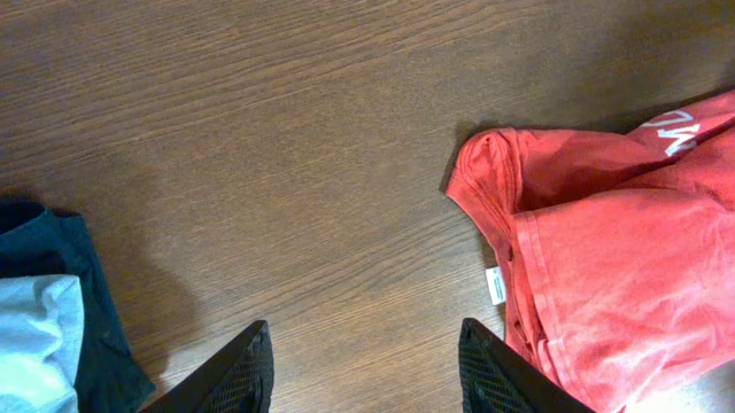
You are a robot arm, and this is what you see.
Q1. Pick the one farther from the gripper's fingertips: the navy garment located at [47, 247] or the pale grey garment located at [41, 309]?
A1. the navy garment

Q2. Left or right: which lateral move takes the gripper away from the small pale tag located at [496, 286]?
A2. left

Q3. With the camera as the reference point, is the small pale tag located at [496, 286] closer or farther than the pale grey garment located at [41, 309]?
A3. farther

